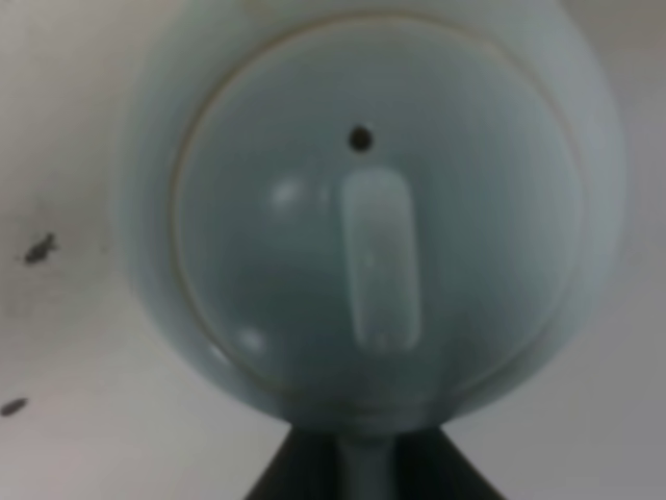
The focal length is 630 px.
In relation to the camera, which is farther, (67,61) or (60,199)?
(60,199)

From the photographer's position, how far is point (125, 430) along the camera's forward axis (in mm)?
287

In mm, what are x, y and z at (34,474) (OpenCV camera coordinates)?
(-127, 94, 269)

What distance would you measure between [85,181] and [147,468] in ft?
0.614

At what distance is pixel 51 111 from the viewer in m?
0.169

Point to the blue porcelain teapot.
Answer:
(364,208)

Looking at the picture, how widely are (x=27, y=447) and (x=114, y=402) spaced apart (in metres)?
0.036

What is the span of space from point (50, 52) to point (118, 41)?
0.017 metres

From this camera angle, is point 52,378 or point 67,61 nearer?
point 67,61

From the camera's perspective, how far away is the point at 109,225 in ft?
0.670

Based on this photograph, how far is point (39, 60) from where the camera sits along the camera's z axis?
158mm

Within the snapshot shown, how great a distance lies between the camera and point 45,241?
19.4 cm

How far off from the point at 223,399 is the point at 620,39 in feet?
0.770

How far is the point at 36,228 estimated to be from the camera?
189 mm

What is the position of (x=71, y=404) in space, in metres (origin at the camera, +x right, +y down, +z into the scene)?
(-0.104, 0.060, 0.252)

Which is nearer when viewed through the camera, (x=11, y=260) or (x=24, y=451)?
(x=11, y=260)

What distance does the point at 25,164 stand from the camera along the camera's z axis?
17.4 centimetres

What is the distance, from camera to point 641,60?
21.8cm
